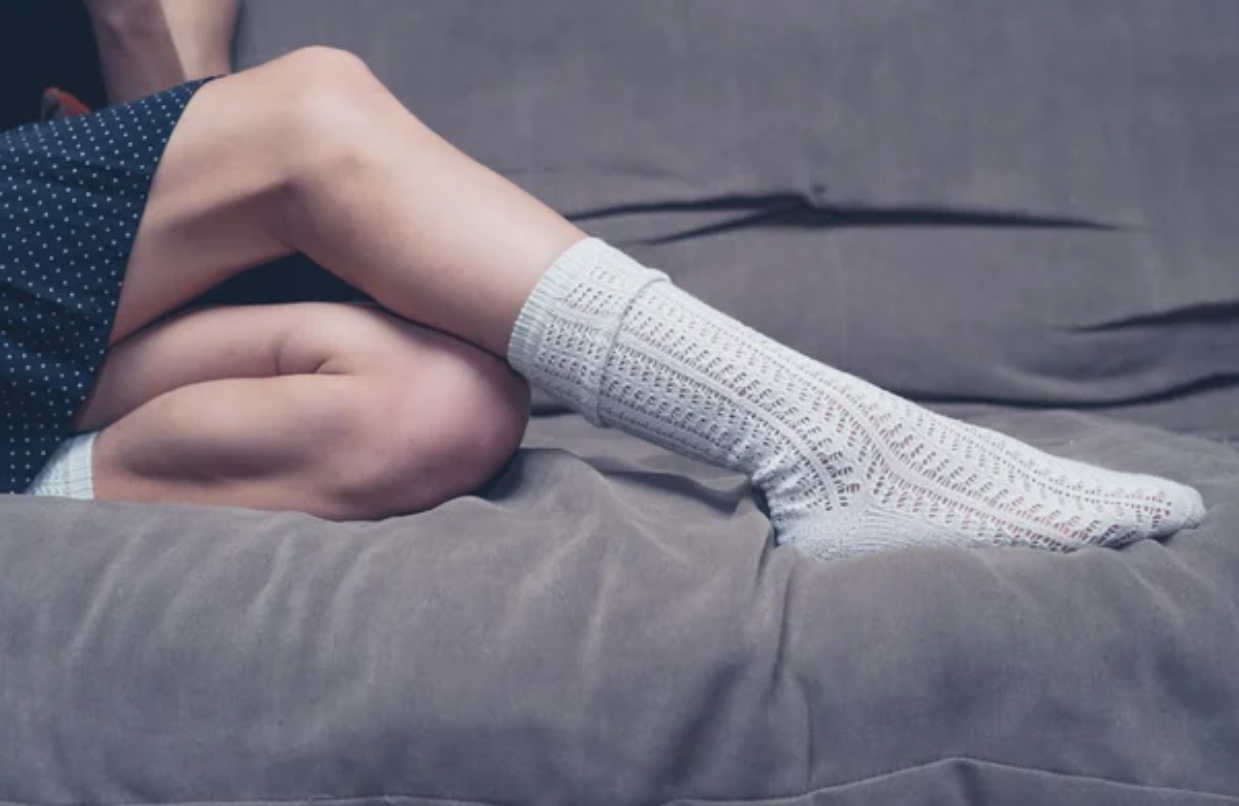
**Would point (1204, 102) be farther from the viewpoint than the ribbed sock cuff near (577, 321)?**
yes

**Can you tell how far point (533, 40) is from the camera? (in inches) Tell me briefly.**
In this image, the depth of point (533, 40) is roughly 48.7 in.

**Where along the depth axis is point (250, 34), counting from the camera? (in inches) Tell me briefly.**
The camera sees point (250, 34) at a depth of 49.3 in.

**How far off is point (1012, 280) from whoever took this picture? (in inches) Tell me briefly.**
The depth of point (1012, 280) is 45.5 in.

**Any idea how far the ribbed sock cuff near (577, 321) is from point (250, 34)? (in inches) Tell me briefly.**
The real-world distance between the ribbed sock cuff near (577, 321) and point (250, 34) is approximately 20.5 in.

